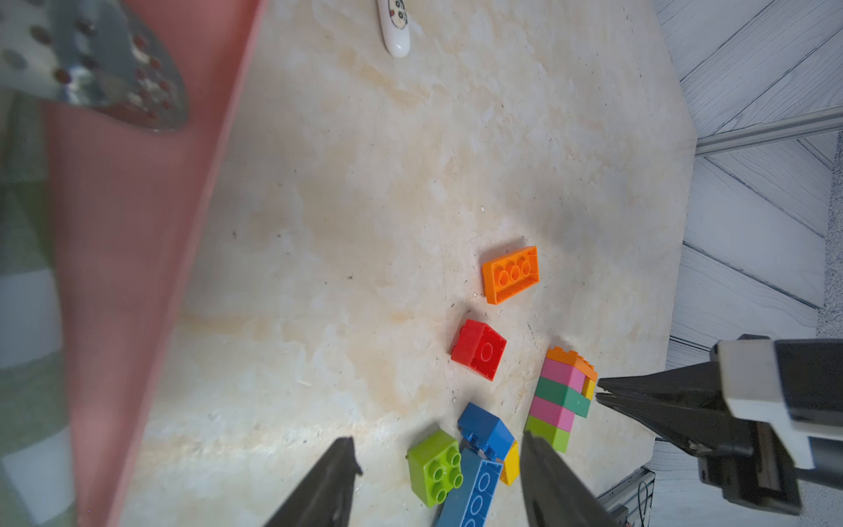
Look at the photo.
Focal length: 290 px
Input: Next, the distance between the orange top brick at pixel (510, 273) and the lime square plastic brick at pixel (434, 458). I need it in metres. A rough figure will do. Digits only.
Output: 0.14
Input: Please work out how wide the lime square plastic brick at pixel (434, 458) is. I need it in metres. A rough figure will do. Digits only.
Output: 0.04
Input: Camera-to-orange top brick at pixel (510, 273) range in metres? A rough figure will do. Digits only.
Output: 0.24
